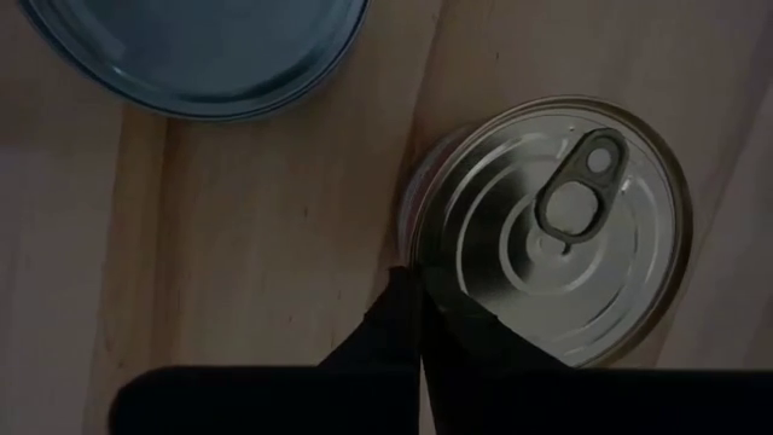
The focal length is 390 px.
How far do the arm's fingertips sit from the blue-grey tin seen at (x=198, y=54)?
8.2 cm
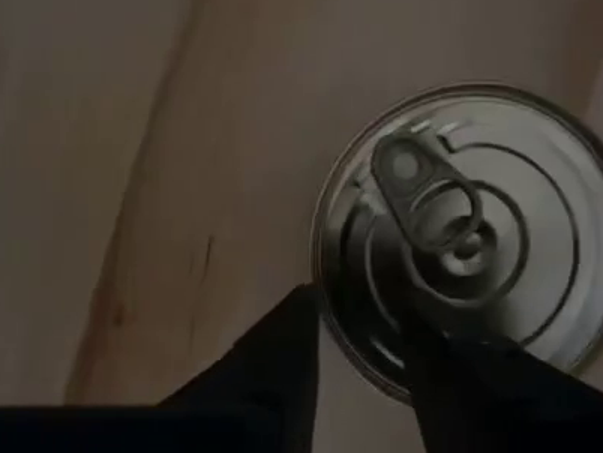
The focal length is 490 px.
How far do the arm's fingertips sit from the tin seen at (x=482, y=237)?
6.7 cm
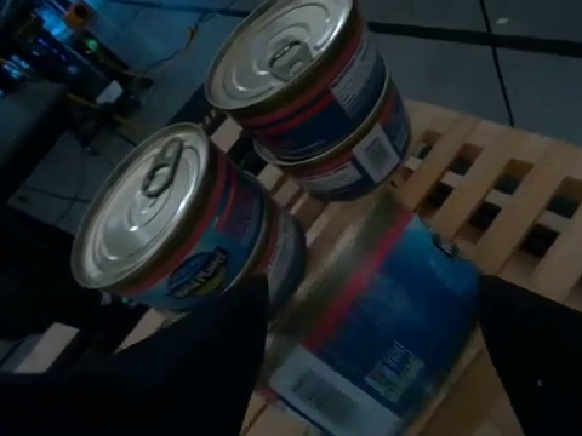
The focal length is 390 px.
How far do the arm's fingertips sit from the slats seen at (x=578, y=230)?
10.1 cm
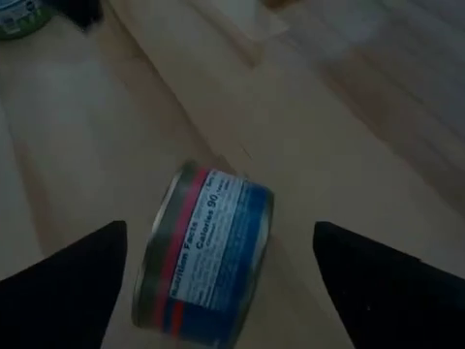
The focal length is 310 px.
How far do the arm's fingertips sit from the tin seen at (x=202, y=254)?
1.7 cm
